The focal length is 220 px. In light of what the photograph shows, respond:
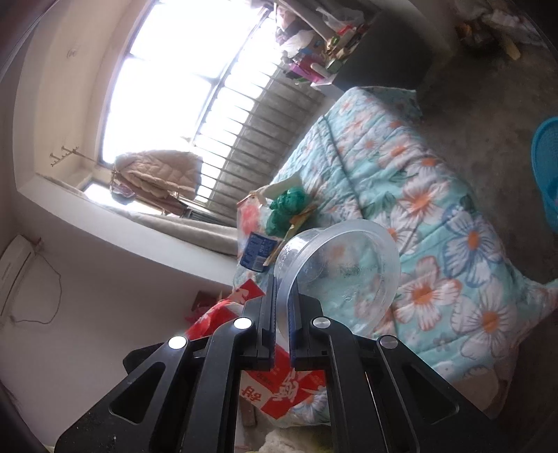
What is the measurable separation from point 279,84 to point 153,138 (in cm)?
161.2

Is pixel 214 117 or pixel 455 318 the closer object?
pixel 455 318

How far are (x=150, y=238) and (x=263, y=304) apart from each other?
5.289 ft

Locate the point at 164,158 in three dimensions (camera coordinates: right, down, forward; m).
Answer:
(-1.248, -0.731, 1.888)

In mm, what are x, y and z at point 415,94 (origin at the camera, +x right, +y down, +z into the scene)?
(369, -380, 434)

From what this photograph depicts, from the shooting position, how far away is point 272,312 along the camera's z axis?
8.8 centimetres

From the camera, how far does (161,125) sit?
2014 mm

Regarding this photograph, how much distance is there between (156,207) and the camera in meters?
1.902

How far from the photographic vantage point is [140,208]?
6.156 ft

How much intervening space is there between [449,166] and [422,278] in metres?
0.133

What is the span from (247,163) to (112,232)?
65.73 inches

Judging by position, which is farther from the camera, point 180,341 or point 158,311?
point 158,311

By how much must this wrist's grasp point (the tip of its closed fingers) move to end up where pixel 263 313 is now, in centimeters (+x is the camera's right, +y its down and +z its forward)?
(-1.0, 0.0, -4.2)

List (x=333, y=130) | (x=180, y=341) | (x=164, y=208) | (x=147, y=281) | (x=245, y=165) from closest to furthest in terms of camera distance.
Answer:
1. (x=180, y=341)
2. (x=333, y=130)
3. (x=147, y=281)
4. (x=164, y=208)
5. (x=245, y=165)

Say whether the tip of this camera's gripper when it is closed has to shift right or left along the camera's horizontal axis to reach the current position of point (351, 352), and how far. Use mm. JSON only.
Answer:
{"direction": "right", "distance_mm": 21}

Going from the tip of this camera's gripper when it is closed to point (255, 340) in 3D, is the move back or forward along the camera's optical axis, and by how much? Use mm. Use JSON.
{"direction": "back", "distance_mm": 57}

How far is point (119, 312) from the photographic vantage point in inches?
49.19

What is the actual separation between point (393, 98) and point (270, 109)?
1.915 meters

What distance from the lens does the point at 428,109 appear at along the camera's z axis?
0.719 metres

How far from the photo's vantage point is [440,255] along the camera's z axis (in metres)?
0.158

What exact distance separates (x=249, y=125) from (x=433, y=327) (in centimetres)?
239.6

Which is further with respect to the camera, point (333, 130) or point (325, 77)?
point (325, 77)

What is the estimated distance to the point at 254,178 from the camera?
254.1 cm

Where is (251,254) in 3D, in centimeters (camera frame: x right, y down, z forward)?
(-7.0, 5.4, 45.0)

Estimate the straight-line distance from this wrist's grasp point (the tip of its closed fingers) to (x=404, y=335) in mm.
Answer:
132

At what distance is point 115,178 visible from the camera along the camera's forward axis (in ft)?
5.583

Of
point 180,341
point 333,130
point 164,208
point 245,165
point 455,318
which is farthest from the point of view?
point 245,165
